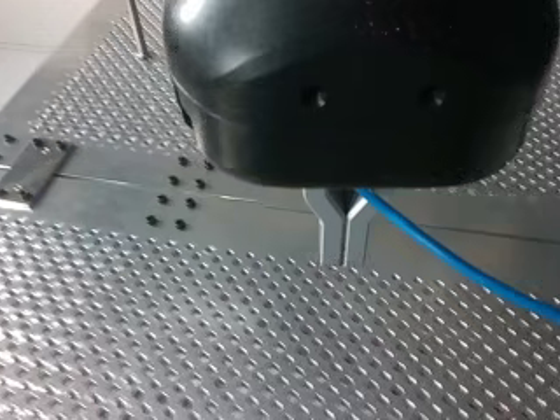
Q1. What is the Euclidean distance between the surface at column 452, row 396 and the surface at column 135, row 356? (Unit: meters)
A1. approximately 0.26 m

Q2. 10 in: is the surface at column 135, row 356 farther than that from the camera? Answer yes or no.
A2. yes

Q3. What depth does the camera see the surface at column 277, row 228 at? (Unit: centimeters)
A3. approximately 53 cm

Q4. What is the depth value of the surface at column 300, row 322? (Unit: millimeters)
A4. approximately 458 mm

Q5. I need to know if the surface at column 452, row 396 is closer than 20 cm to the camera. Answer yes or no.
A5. no

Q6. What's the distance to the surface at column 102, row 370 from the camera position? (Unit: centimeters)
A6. approximately 44 cm

